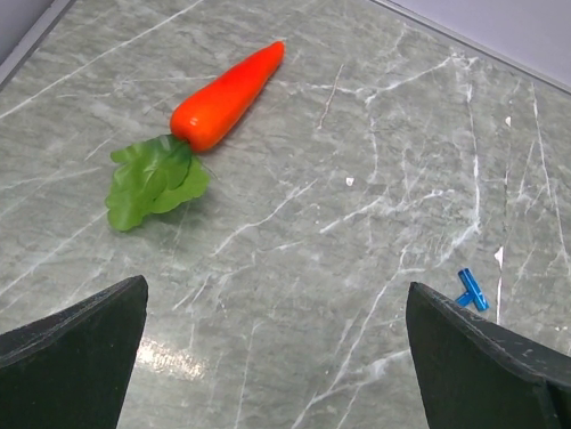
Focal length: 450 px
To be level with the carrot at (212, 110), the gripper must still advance 25.8 centimeters.
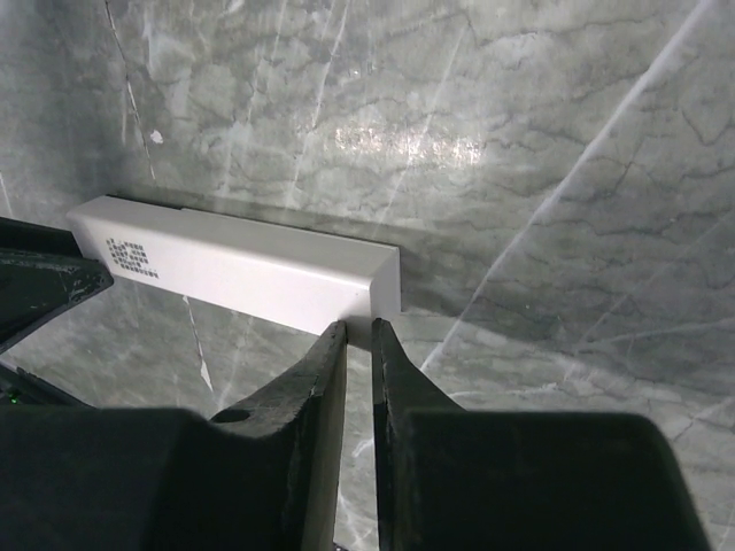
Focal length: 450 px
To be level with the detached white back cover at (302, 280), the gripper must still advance 0.9 centimeters.
